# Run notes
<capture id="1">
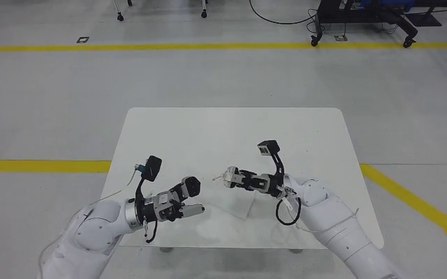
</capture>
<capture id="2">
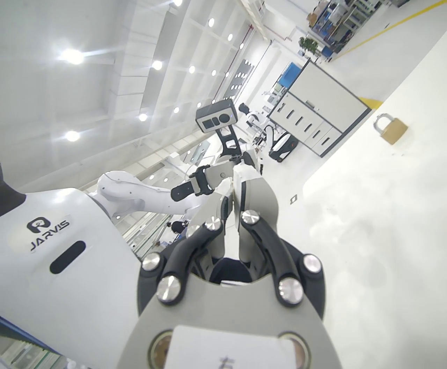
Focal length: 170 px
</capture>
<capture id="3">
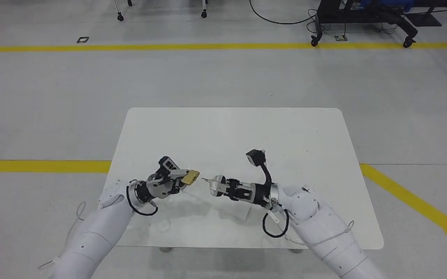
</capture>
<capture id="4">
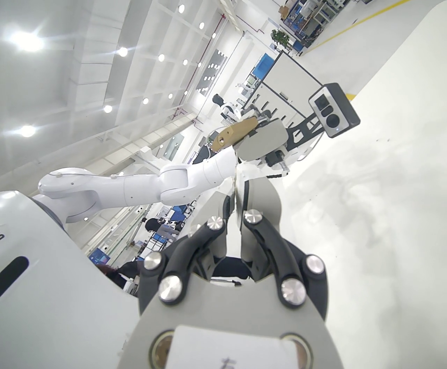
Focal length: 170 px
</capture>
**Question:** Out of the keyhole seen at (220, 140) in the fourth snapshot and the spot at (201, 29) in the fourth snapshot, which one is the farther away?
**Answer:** The spot at (201, 29) in the fourth snapshot.

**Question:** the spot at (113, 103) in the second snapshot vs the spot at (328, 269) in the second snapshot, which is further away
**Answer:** The spot at (113, 103) in the second snapshot.

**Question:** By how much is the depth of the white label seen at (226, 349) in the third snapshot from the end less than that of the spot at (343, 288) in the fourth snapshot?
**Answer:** 17cm.

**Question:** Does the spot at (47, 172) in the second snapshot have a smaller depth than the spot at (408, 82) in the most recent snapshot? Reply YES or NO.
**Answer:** NO.

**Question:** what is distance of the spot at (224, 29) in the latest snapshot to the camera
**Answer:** Roughly 514cm.

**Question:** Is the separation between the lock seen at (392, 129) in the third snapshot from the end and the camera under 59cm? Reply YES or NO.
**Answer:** YES.

